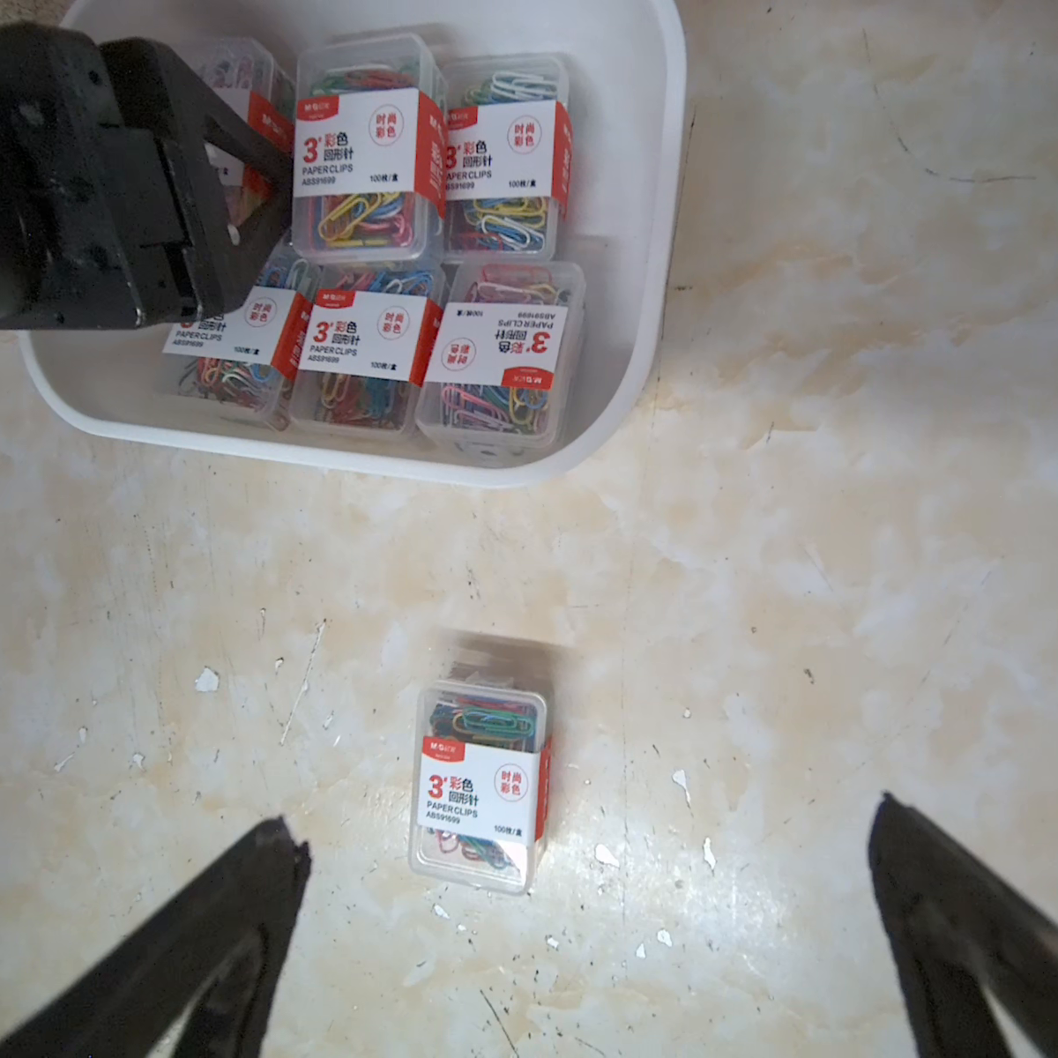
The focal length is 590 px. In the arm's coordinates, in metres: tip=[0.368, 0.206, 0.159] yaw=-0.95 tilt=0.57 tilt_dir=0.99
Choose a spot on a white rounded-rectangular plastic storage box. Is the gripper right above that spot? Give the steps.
White rounded-rectangular plastic storage box: at (619, 41)
Spot straight below the gripper: (673, 676)
Error right in the picture ≈ -0.014 m
Error up in the picture ≈ 0.211 m
Picture right, in the arm's axes = (cos(yaw), sin(yaw)) = (cos(-0.95), sin(-0.95)) = (0.582, -0.813)
Picture up, in the arm's axes = (-sin(yaw), cos(yaw)) = (0.813, 0.582)
Move = error right * picture right + error up * picture up = -0.014 * (0.582, -0.813) + 0.211 * (0.813, 0.582) = (0.163, 0.134) m
New position = tip + move = (0.368, 0.206) + (0.163, 0.134) = (0.531, 0.340) m
Length of the move = sqrt(0.163^2 + 0.134^2) = 0.211 m
Lined up (within 0.02 m)? 0.211 >= 0.02, so no
